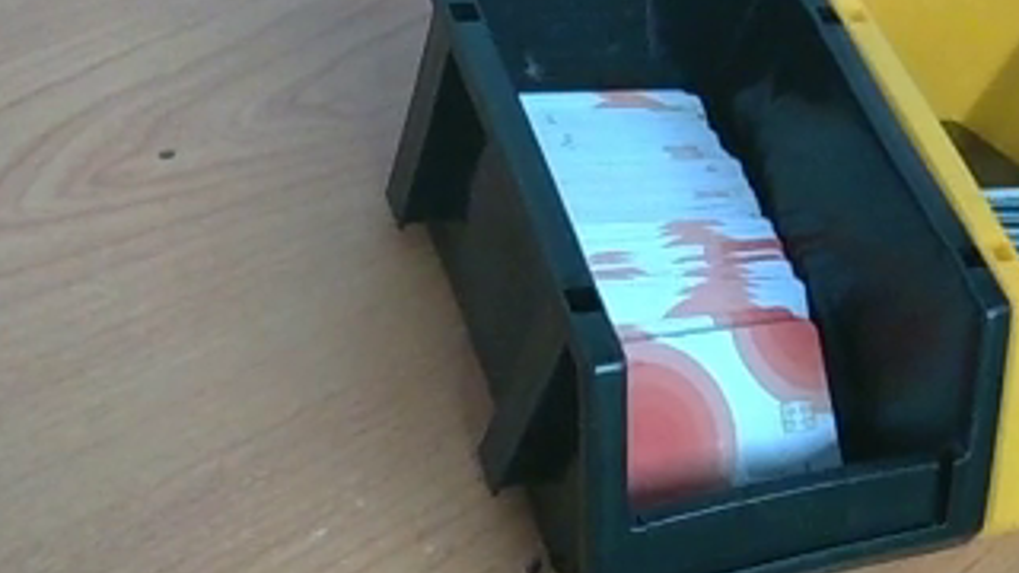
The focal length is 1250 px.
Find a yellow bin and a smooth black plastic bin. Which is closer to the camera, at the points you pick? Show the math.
Yellow bin: at (1011, 46), depth: about 43.7 cm
Smooth black plastic bin: at (542, 7), depth: about 35.4 cm
Compare the depths: 35.4 < 43.7
Closer: smooth black plastic bin
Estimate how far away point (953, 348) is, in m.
0.322
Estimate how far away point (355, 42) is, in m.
0.400
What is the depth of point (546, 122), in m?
0.369
